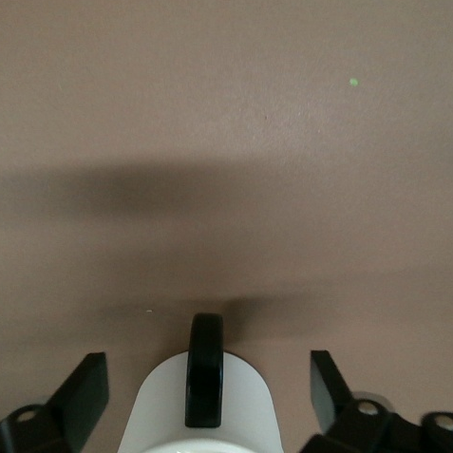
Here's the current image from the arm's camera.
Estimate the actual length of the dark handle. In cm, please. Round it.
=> 5 cm
